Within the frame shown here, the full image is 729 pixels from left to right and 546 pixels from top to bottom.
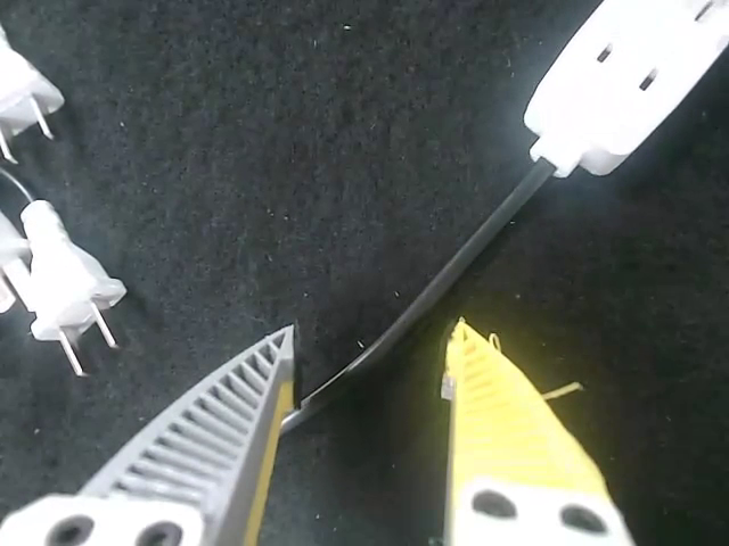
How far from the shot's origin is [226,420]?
9.3 cm

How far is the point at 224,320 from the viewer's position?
0.14 metres

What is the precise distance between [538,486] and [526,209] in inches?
3.19

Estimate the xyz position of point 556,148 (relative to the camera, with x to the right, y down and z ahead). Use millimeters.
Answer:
(52, -30, 132)

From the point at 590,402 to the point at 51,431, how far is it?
14.4 centimetres

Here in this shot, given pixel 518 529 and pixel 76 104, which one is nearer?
pixel 518 529

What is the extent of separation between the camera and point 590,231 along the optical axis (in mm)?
136

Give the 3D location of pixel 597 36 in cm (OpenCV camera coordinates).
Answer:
(6.0, -5.6, 12.7)

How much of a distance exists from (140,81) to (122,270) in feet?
0.19

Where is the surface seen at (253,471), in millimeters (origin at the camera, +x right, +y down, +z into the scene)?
(-16, 35, 88)

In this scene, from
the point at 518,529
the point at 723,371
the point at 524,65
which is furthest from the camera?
the point at 524,65

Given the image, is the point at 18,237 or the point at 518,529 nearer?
the point at 518,529

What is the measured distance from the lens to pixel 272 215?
14.8cm

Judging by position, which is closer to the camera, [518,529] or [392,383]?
[518,529]

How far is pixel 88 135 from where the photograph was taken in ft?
0.52

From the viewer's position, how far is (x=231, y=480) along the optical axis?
79 mm

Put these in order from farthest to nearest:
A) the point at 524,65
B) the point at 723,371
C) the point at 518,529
1. the point at 524,65
2. the point at 723,371
3. the point at 518,529

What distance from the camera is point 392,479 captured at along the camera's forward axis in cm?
13.2

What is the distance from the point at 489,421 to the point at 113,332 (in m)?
0.11

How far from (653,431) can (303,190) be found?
0.11 meters

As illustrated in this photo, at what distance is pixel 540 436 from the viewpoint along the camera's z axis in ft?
0.29

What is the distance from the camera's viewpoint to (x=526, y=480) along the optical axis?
0.08 metres

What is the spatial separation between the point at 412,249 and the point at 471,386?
0.05 metres
